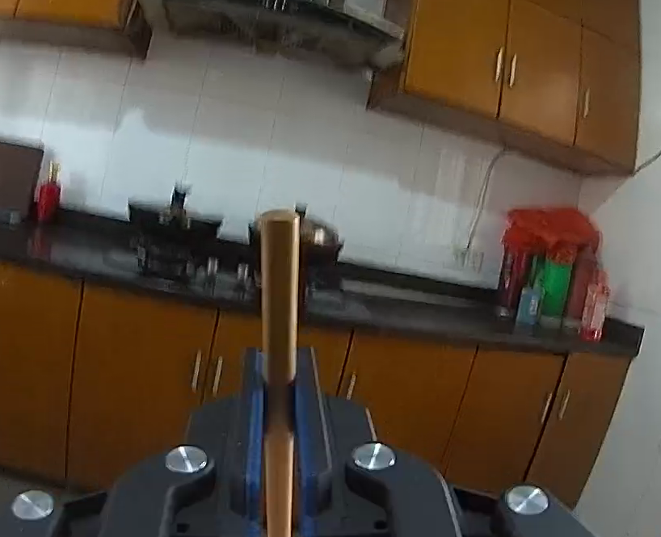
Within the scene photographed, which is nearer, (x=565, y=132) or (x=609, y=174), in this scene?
(x=565, y=132)

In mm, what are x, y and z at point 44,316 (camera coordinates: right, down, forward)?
(-769, 139, 1185)

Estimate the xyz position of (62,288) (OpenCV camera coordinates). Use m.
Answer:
(-0.711, 0.061, 1.188)

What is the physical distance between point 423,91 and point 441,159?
1.575 ft

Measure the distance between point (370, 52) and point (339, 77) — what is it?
26.8 cm

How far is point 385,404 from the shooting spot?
4.715ft

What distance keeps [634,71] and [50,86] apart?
242.4 cm

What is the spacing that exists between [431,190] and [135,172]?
1.164 m

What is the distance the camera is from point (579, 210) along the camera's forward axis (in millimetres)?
2139

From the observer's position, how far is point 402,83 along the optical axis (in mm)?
1529

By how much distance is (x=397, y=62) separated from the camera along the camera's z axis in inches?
61.99

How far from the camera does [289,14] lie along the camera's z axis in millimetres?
1345

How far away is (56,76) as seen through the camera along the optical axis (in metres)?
1.600

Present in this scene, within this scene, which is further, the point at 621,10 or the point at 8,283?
the point at 621,10

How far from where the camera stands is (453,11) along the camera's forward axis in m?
1.523

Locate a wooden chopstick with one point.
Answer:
(278, 327)

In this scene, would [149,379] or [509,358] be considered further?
[509,358]

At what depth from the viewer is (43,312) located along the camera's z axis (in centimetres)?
118.3
